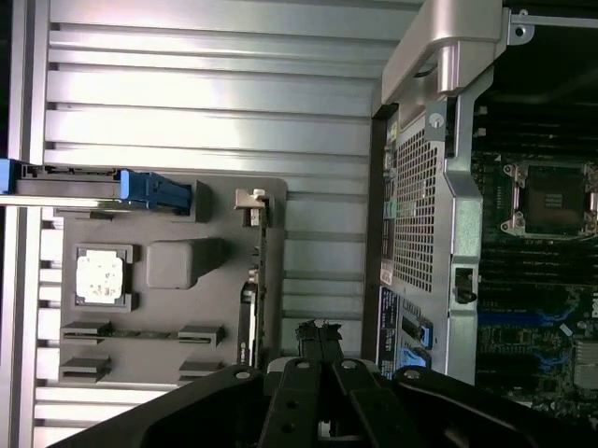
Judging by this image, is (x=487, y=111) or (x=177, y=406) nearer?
(x=177, y=406)

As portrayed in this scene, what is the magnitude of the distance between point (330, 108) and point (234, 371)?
316mm

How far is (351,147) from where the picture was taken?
0.37 m

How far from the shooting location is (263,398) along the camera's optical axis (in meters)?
0.10

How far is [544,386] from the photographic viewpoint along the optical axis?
356mm

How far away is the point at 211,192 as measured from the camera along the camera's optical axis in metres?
0.36

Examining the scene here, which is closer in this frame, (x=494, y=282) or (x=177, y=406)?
(x=177, y=406)

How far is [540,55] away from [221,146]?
27.3cm

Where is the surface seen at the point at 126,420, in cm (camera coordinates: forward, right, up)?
(7.9, -3.7, -4.2)

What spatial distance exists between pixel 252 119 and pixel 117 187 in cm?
18.6

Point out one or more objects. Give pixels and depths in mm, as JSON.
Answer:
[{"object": "gpu", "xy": [261, 279], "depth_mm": 297}]

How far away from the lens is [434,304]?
0.23 metres

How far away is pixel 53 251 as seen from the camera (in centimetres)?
36.8

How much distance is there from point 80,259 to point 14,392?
16.1 centimetres

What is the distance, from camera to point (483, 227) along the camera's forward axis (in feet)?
1.16

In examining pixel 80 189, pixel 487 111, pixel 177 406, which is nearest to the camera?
pixel 177 406

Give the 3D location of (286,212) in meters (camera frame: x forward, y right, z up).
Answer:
(0.371, -0.012, 0.016)

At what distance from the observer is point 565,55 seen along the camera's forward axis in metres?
0.25
